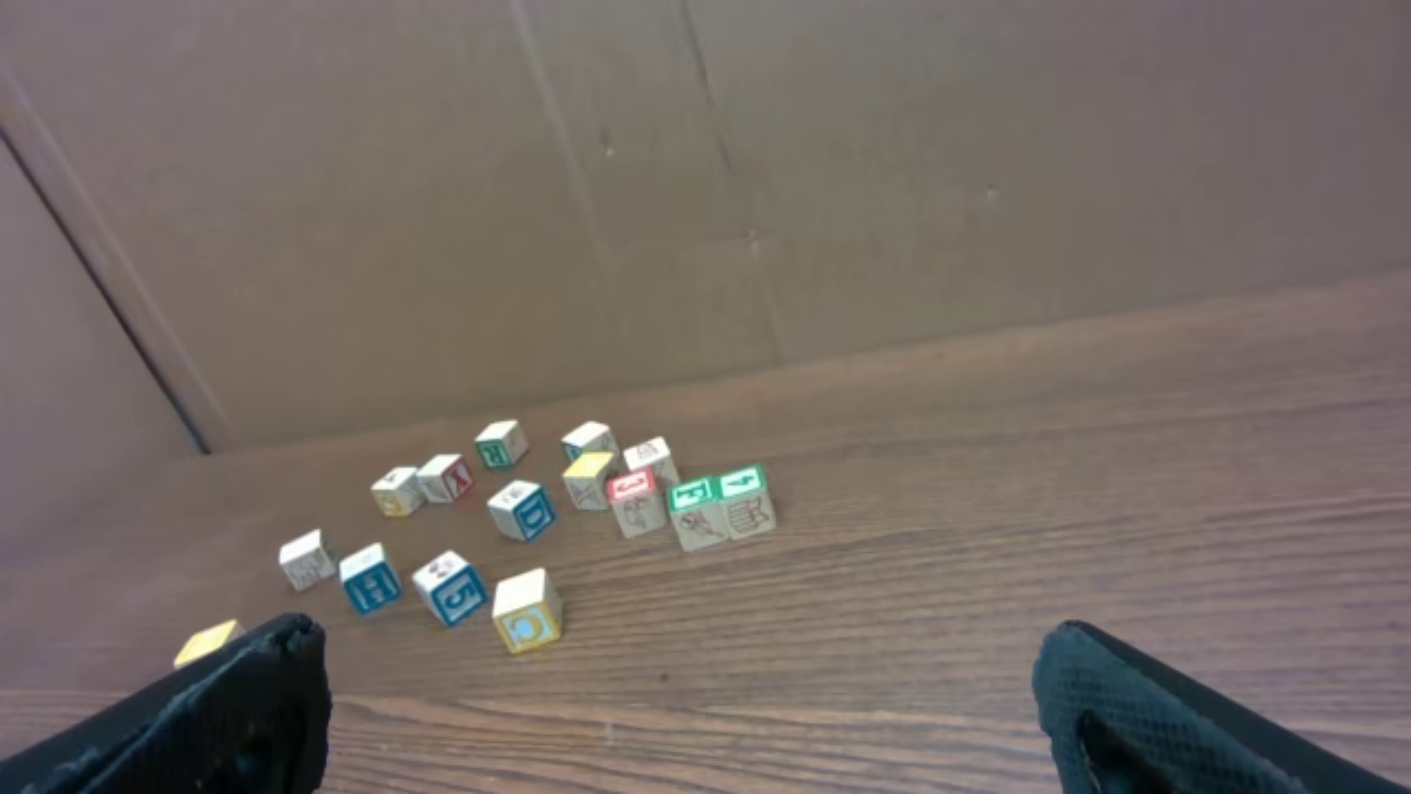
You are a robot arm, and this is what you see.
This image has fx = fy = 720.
1. Does the yellow cube seen at (525,614) fit in 3 inches of space side to side?
A. No
B. Yes
B. Yes
2. closer one? the pale cube seen at (633,492) / the yellow cube seen at (525,614)
A. the pale cube
B. the yellow cube
B. the yellow cube
3. depth from camera for the blue-edged cube seen at (448,585)
A. 17 inches
B. 32 inches
A. 17 inches
